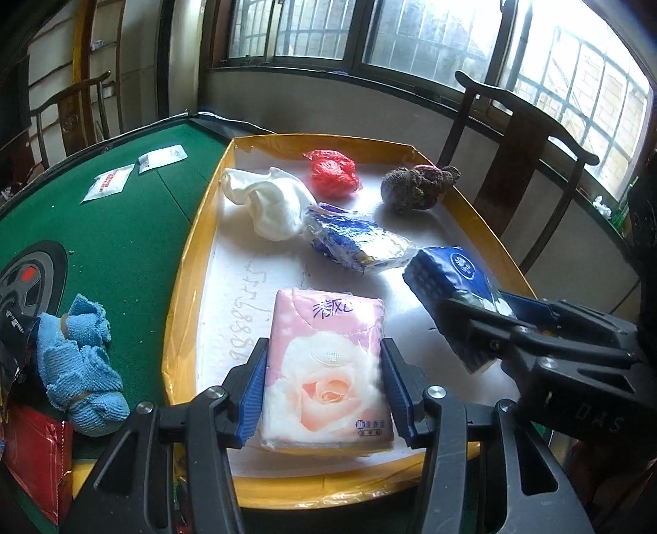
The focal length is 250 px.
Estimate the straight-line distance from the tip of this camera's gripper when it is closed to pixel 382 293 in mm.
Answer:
72

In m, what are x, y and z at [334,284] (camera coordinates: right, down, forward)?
(0.008, 0.004, 0.184)

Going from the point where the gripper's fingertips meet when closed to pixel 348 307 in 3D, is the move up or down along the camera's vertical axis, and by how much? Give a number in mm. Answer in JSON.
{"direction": "up", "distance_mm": 22}

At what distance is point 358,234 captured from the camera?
170mm

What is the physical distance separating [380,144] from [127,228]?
1.035 feet

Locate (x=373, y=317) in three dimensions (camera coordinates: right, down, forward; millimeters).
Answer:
(21, 17, 108)

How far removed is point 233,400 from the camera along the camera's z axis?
7.0 centimetres

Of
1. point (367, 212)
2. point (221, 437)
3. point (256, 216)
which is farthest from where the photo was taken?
point (367, 212)

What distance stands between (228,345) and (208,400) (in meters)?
0.082

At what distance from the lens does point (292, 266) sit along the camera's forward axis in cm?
19.3

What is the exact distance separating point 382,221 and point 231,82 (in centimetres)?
180.6

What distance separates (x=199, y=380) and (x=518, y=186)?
785 millimetres

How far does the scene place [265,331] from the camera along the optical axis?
6.19 inches

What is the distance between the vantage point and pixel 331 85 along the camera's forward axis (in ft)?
2.803

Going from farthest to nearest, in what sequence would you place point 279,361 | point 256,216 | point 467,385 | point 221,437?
point 256,216, point 467,385, point 279,361, point 221,437

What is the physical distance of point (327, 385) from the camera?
90 mm

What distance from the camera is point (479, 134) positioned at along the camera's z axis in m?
0.561

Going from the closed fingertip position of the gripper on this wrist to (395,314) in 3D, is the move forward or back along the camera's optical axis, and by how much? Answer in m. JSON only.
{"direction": "forward", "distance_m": 0.043}

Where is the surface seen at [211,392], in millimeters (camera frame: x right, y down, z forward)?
(-37, 37, 71)

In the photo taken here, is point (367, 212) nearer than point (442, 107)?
Yes

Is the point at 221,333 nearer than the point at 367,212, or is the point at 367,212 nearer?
the point at 221,333

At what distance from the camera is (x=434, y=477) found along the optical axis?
41 millimetres

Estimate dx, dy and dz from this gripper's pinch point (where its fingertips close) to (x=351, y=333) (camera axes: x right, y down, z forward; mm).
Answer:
(11, -12, -28)

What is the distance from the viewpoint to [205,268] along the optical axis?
17.1 cm

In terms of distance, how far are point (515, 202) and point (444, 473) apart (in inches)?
29.66

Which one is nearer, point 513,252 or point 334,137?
point 334,137

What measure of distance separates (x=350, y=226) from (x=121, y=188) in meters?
0.332
